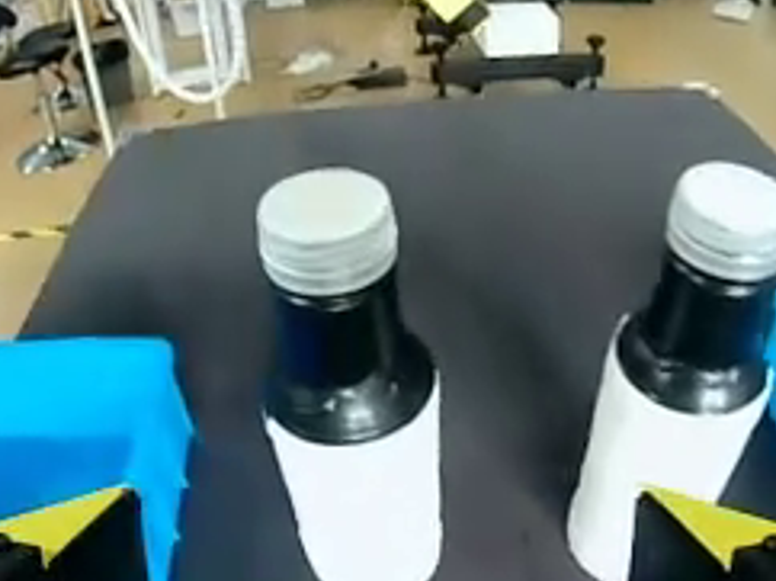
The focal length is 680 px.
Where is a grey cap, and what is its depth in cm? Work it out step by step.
Location: (322, 219)
Edge pixels: (261, 244), (394, 222)
Apparent span = √((394 − 261)² + (244 − 222)²) = 135 px
Physical span ≈ 3.7 cm
Distance = focal length × physical span ÷ apparent span = 680 × 3.7 ÷ 135 = 18.6 cm
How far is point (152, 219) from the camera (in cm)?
55.7
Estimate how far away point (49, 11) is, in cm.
323.4
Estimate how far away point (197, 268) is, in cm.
49.8
